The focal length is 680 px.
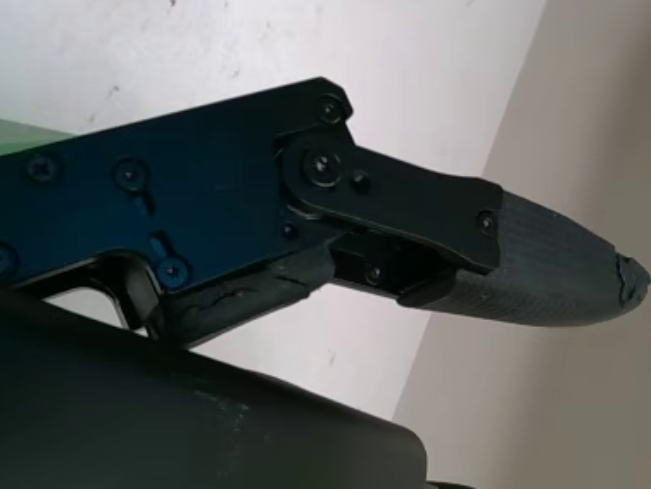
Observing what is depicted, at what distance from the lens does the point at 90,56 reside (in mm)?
264

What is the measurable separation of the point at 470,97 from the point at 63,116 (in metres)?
0.483

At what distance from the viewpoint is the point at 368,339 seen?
0.590 metres

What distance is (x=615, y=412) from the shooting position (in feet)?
2.262

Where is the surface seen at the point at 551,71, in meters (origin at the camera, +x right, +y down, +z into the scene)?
(0.274, -0.209, 0.813)

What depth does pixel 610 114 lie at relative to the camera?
804mm

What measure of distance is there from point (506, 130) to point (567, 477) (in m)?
0.392

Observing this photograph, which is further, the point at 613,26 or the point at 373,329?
the point at 613,26

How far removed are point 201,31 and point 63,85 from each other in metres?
0.079

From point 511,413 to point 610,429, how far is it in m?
0.103

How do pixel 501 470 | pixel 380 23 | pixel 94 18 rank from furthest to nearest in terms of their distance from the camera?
pixel 501 470
pixel 380 23
pixel 94 18

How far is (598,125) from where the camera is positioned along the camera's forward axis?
80.0 cm

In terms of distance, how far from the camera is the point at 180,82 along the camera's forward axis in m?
0.308

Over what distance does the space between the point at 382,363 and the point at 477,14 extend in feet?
1.104

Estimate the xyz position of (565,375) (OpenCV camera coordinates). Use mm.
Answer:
(256, 140, 706)

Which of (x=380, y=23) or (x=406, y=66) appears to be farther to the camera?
(x=406, y=66)

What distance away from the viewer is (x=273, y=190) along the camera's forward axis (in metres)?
0.090

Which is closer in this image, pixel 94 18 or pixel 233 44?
pixel 94 18

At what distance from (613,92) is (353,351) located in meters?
0.496

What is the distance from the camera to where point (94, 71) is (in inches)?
10.51

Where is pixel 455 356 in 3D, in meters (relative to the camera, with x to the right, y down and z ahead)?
(0.138, 0.120, 0.713)

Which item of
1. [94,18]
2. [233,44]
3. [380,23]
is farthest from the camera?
[380,23]

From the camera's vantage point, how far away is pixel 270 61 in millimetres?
363
